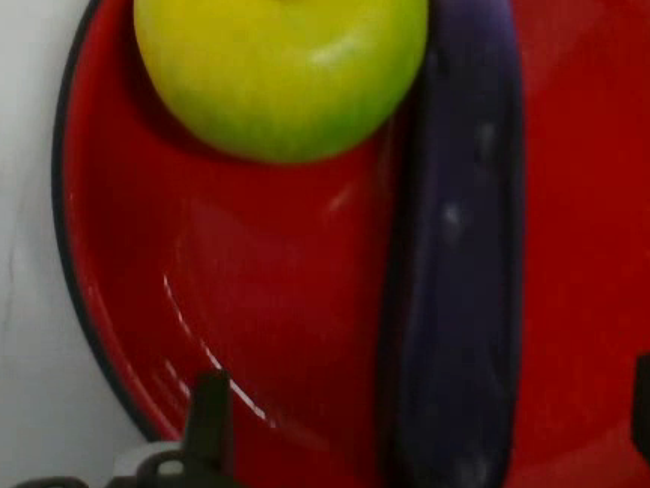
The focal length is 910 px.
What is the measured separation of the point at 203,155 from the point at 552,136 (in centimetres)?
11.1

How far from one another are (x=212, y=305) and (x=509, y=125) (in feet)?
0.326

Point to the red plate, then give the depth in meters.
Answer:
(644,146), 0.297 meters

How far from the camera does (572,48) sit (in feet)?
0.992

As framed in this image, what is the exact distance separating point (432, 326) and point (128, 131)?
112 mm

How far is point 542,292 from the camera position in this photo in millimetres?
282

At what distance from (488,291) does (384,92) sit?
0.060 m

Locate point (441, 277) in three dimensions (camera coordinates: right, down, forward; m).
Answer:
(0.031, 0.009, 0.241)

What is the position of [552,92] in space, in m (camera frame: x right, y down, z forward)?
(0.073, -0.048, 0.298)

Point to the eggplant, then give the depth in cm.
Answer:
(464, 253), 24.2 cm

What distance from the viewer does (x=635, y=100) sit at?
300 mm

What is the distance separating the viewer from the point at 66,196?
25.7cm

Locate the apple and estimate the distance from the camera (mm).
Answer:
(283,36), 233 mm

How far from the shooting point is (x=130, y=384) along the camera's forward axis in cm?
24.1

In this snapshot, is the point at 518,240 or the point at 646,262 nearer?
the point at 518,240

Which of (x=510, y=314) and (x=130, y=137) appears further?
(x=130, y=137)

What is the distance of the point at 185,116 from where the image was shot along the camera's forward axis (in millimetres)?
251

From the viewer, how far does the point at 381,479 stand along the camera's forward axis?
0.821 feet

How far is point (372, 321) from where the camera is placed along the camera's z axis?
274 mm

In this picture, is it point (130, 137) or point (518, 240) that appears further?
point (130, 137)
